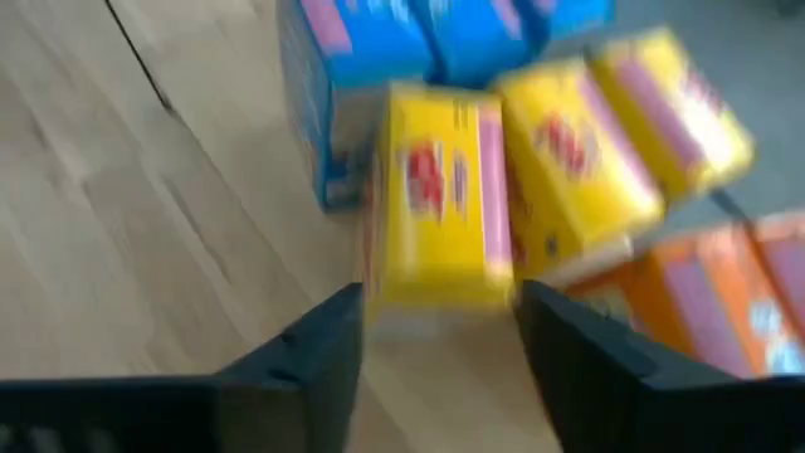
Query: To centre the orange box at pixel [692, 293] in the photo, should the orange box at pixel [692, 293] be slid right or left, as seen from the camera?
A) right
B) left
Result: B
Query: Sorting detections by x descending, would the orange box at pixel [692, 293] come after or before an object sitting exactly at the image centre?
A) before
B) after
Result: A
